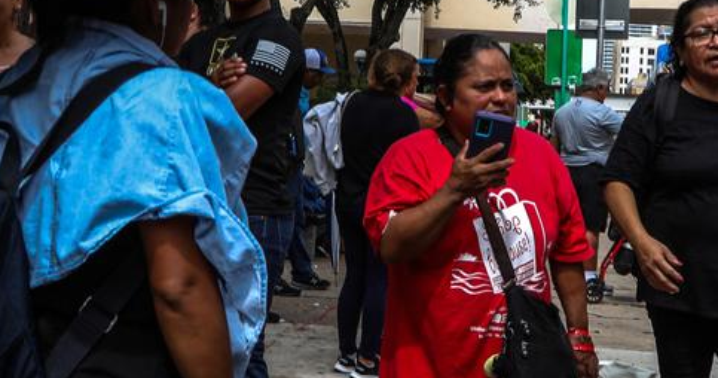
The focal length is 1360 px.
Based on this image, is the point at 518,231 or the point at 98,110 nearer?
the point at 98,110

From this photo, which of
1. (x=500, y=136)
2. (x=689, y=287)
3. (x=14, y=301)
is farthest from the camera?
(x=689, y=287)

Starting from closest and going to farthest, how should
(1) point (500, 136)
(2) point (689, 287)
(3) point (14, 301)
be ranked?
(3) point (14, 301) < (1) point (500, 136) < (2) point (689, 287)

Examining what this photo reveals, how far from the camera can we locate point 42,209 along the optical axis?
2.23 metres

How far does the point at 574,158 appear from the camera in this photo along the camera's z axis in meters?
11.0

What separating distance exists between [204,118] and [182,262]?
249mm

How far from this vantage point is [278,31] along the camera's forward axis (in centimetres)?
464

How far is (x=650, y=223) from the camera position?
14.9 ft

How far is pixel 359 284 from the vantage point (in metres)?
7.48

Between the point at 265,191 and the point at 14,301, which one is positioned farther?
the point at 265,191

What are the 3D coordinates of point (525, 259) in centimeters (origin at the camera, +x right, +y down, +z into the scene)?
(45, 19, 369)

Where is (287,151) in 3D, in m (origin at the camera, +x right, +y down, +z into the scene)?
(-0.26, -0.14, 5.06)

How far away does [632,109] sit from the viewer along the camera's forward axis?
4.67 metres

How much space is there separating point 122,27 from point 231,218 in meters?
0.39

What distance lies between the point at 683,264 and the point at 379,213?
1223 mm

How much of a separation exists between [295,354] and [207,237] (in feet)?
19.9

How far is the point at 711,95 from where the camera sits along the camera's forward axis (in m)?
4.52

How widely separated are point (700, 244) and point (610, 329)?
5.59 m

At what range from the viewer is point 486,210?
3.60 m

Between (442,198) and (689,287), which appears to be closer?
(442,198)

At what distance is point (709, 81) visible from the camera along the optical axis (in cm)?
450

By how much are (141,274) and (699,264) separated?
2543 millimetres

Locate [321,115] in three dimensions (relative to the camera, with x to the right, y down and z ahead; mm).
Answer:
(-283, -575, 10692)
